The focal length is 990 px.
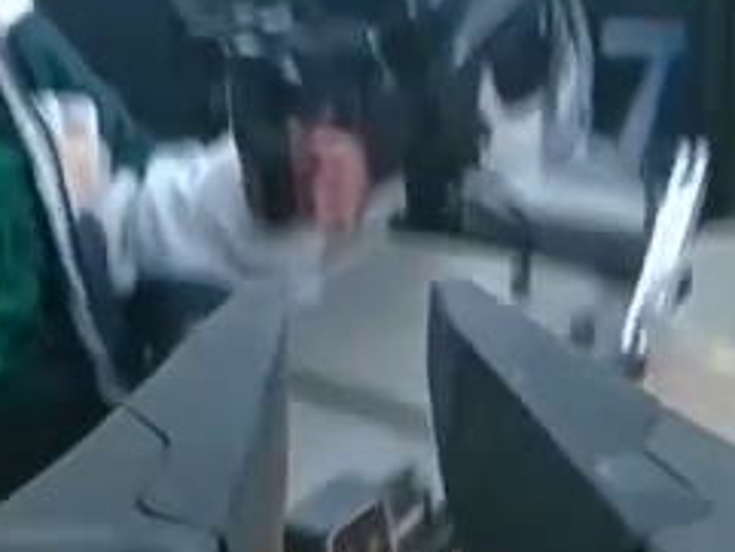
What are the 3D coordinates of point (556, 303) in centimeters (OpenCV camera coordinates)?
(14.5, 1.9, 80.6)

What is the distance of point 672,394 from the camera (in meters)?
0.598

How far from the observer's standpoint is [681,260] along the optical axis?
69.1cm

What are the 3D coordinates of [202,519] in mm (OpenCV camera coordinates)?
(-10, 15, 62)

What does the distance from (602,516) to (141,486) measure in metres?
0.030

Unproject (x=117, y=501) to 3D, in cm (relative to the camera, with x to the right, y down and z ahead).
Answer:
(-1.6, 1.4, 6.1)

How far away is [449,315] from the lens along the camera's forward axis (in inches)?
3.86

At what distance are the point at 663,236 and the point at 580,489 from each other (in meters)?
0.665

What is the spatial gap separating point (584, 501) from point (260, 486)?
2.5 centimetres

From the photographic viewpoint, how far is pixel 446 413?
0.328 feet

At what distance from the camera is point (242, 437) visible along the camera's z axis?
0.233 feet

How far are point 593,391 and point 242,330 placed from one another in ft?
0.101

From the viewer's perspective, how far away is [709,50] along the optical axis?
721 millimetres

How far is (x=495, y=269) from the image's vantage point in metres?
0.882

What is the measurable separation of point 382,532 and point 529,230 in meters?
0.485

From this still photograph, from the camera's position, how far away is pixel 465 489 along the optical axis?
3.77 inches

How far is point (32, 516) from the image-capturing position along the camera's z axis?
0.060 metres
